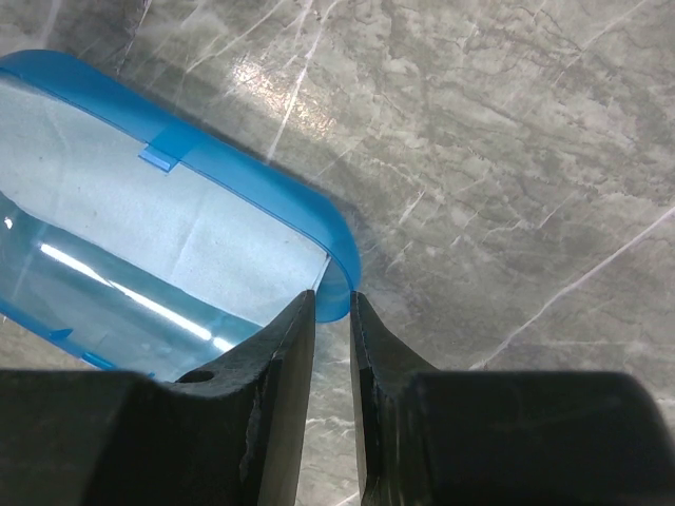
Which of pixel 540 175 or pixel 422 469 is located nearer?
pixel 422 469

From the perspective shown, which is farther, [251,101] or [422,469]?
[251,101]

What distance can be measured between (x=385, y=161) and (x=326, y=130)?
0.028 m

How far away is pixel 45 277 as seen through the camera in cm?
19.3

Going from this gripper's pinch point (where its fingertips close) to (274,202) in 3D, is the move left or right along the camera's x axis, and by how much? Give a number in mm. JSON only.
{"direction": "left", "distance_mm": 19}

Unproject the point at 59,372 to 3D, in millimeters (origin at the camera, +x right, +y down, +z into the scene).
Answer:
(-24, 10, 35)

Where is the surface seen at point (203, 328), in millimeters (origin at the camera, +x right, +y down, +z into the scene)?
(-67, 37, 196)

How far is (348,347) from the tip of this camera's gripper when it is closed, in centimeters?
5.5

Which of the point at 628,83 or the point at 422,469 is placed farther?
the point at 628,83

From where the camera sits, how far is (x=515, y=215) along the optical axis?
0.581ft

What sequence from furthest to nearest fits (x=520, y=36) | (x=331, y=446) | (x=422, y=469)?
(x=331, y=446)
(x=520, y=36)
(x=422, y=469)

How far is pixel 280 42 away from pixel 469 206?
105 mm

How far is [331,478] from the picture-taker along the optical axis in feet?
0.695

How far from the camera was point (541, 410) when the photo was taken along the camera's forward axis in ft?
0.104

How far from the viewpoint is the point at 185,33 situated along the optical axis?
172 mm

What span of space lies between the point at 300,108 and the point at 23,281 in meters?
0.153

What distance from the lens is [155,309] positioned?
0.194m

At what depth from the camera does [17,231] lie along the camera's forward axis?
0.623 ft

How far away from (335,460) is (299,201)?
0.138 m

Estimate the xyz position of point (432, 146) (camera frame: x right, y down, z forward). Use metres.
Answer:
(0.037, -0.044, 0.174)

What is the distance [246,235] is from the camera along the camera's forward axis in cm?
16.8

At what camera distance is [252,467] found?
0.207 feet

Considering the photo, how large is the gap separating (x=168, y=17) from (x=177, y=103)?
35 millimetres

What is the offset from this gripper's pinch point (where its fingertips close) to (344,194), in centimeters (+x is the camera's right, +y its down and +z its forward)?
(0.5, -4.3, 3.2)

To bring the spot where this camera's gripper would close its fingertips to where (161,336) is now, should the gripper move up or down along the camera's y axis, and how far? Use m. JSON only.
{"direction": "down", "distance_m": 0.023}

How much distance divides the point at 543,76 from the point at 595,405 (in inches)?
6.60

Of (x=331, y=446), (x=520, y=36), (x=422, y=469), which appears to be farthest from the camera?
(x=331, y=446)
